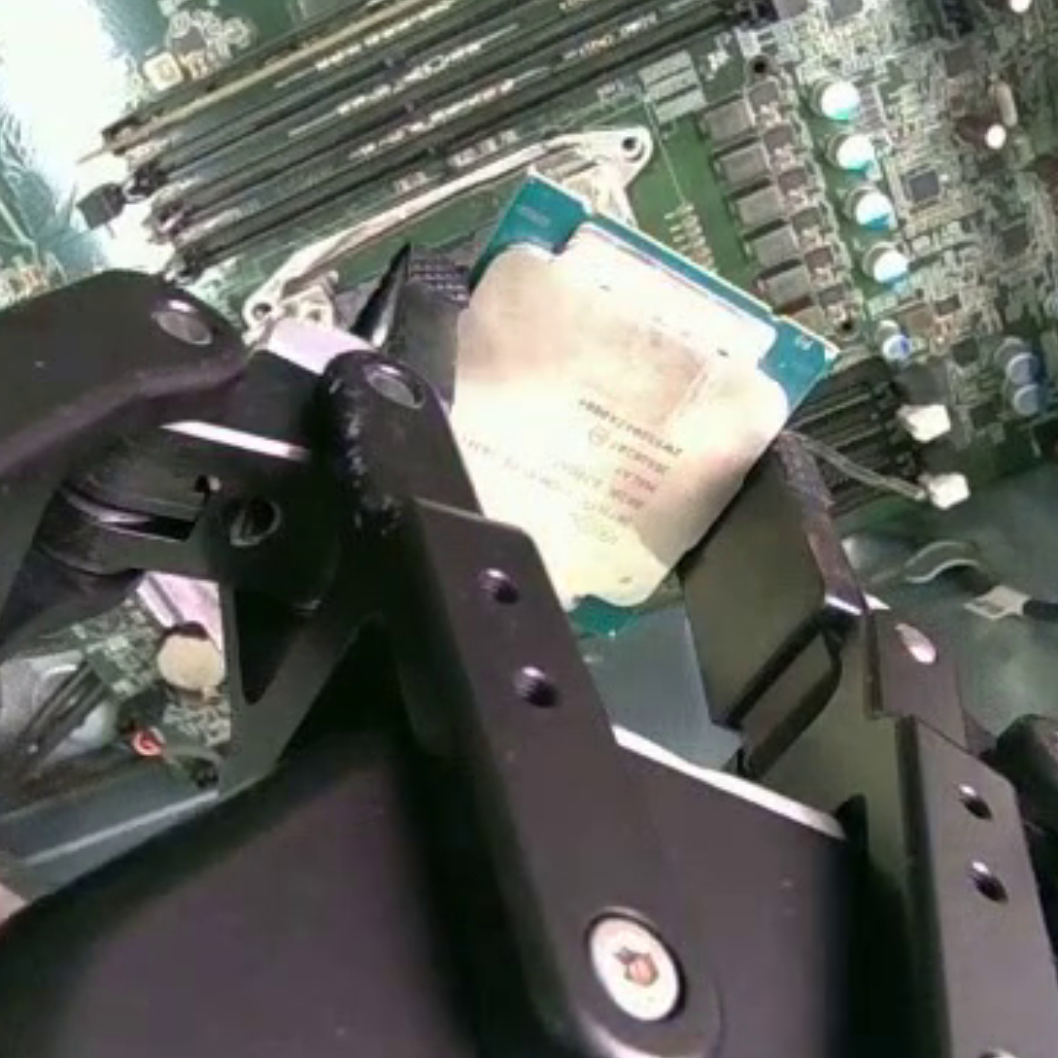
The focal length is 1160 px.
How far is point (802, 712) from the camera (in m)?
0.124
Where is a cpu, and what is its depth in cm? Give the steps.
Location: (610, 421)
Opposite edges: (456, 328), (734, 493)
Size in the image = √((734 - 456)² + (493 - 328)²) = 323 px
Actual size ≈ 4.3 cm
Depth = focal length × actual size / size in the image = 1160 × 4.3 / 323 = 15.4 cm
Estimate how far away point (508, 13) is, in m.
0.246
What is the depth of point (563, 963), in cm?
6.1
